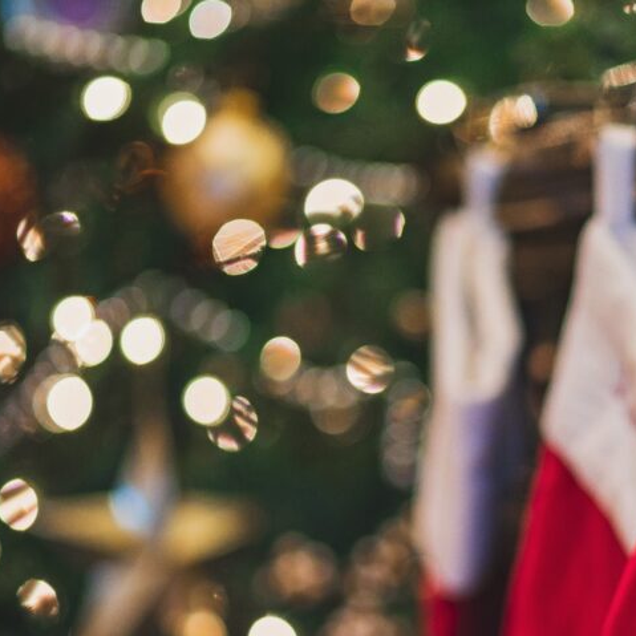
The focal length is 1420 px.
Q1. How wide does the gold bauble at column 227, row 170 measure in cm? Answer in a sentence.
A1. Measured across, the gold bauble at column 227, row 170 comes to 6.9 cm.

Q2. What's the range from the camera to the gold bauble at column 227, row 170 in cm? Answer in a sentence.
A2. The gold bauble at column 227, row 170 sits 69.7 cm from the camera.

